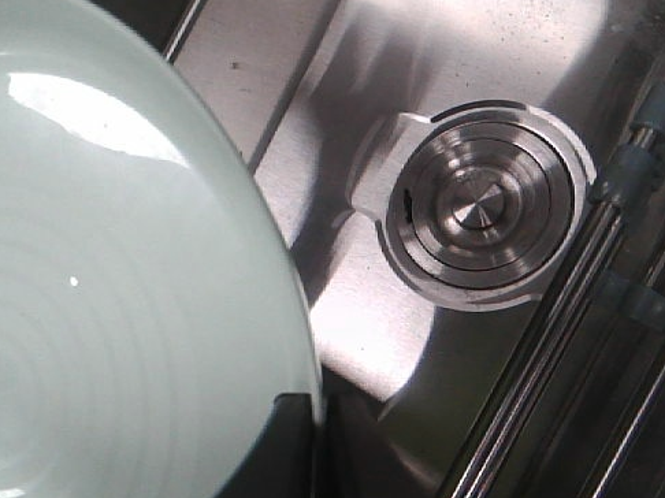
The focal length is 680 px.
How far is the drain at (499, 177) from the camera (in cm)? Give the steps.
Real span ≈ 13.9 cm
Edges: (435, 300), (535, 110)
Span in the image = √((535 − 435)² + (300 − 110)²) = 215 px
Distance from the camera = focal length × real span ÷ span in the image = 680 × 13.9 ÷ 215 = 44.0 cm
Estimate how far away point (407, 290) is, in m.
0.452
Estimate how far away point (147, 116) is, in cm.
14.3
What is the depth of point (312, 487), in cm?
9.9
